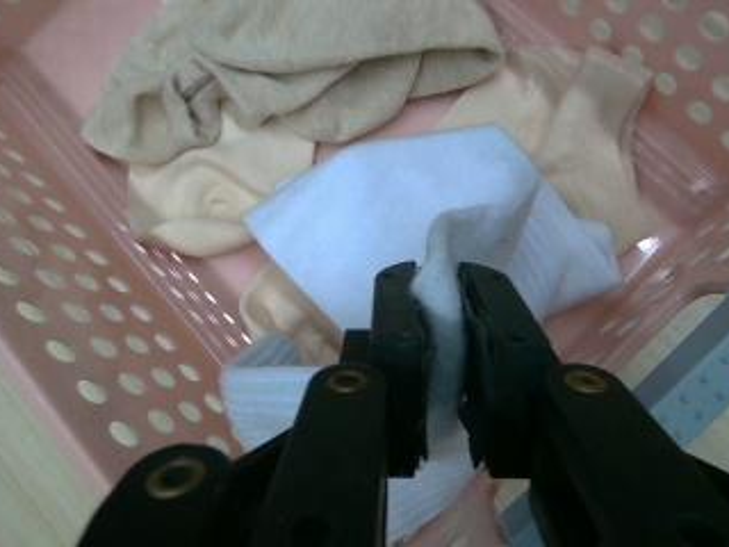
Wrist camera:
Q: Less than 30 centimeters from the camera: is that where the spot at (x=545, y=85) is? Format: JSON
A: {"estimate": true}
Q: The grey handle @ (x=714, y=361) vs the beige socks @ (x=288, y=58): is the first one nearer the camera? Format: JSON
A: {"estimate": true}
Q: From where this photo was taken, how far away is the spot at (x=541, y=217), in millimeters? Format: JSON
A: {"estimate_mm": 158}
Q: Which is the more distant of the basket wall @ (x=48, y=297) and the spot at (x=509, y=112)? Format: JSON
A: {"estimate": "spot at (x=509, y=112)"}
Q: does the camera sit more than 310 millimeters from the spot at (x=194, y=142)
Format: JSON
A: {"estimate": false}
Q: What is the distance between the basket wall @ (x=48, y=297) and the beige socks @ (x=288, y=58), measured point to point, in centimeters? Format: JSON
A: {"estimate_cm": 11.6}
